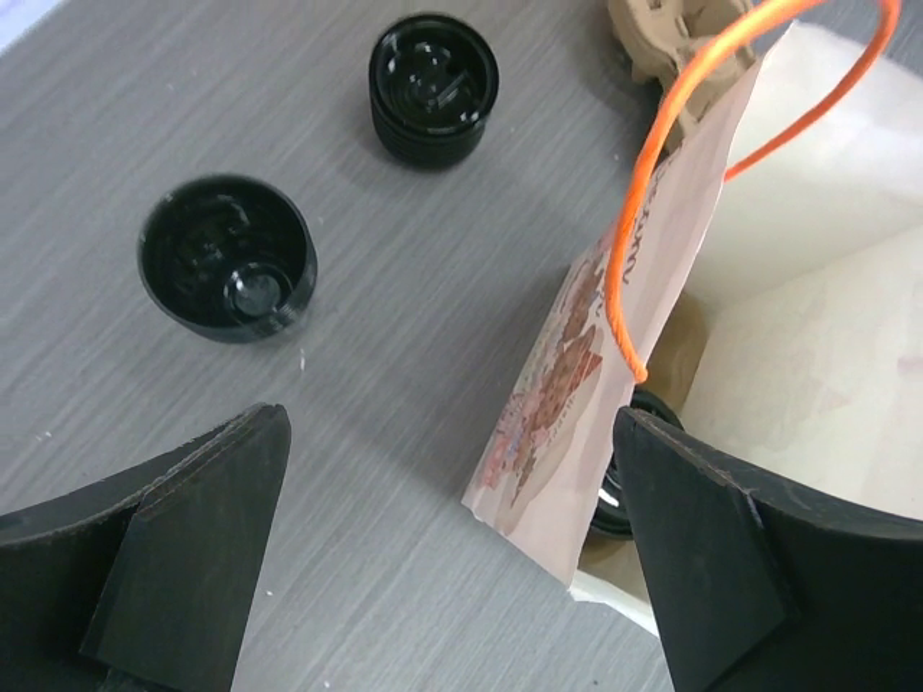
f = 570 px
1. Determine the left-right offset of the small round black disposable cup at <225, 248> from the fingertips. Spell it out.
Fifteen centimetres to the left.
